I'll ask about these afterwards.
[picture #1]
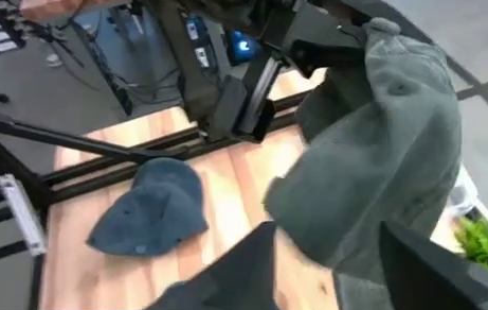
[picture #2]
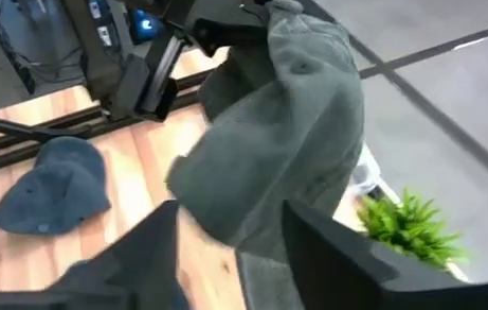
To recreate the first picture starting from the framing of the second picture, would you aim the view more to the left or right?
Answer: left
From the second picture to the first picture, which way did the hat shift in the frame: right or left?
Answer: right
